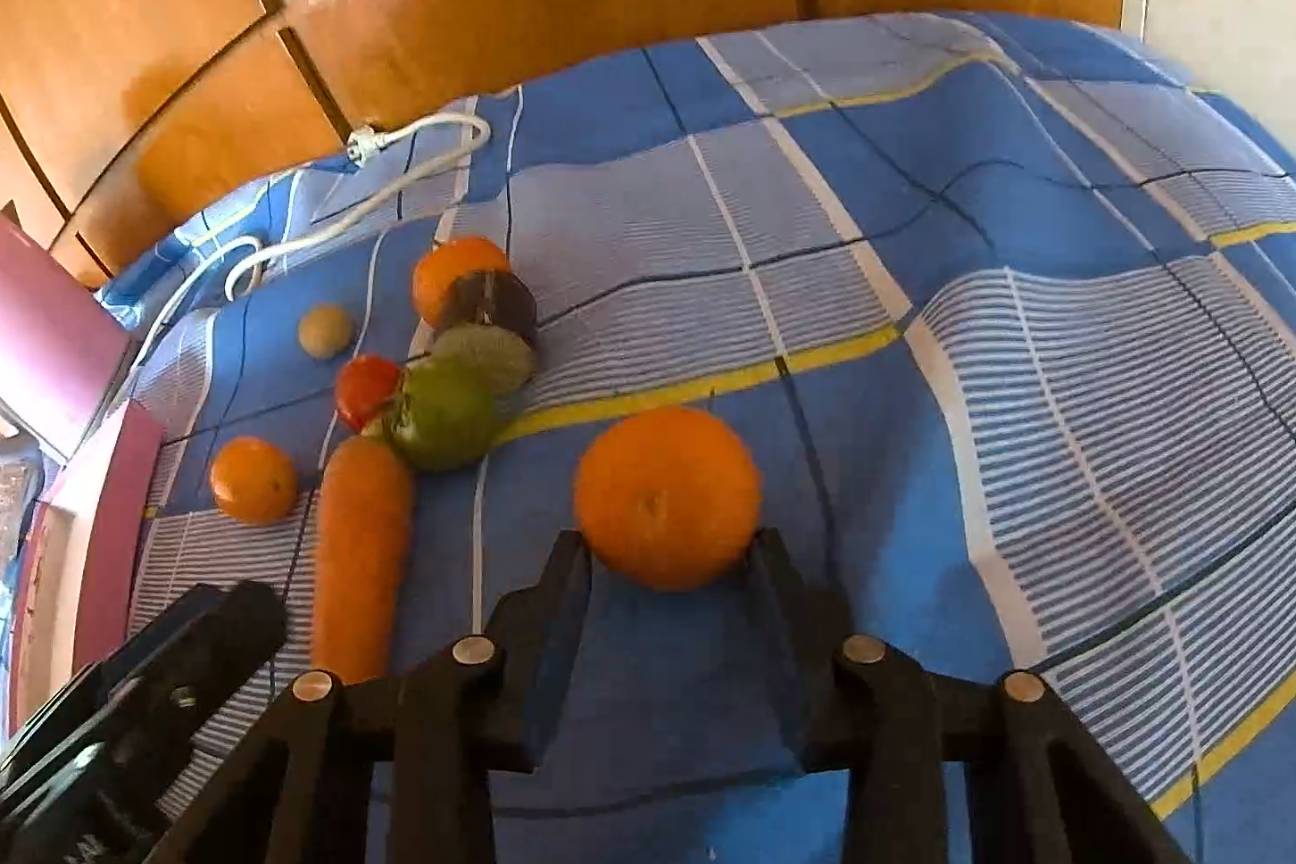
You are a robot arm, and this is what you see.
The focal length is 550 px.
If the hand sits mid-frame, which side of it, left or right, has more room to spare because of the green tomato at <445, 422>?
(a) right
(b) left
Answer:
(a) right
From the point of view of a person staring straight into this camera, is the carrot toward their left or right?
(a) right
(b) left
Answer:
(a) right
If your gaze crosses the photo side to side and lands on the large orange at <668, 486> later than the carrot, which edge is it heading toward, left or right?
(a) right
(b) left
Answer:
(a) right
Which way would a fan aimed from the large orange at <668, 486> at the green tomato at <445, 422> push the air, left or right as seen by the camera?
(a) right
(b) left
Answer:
(b) left
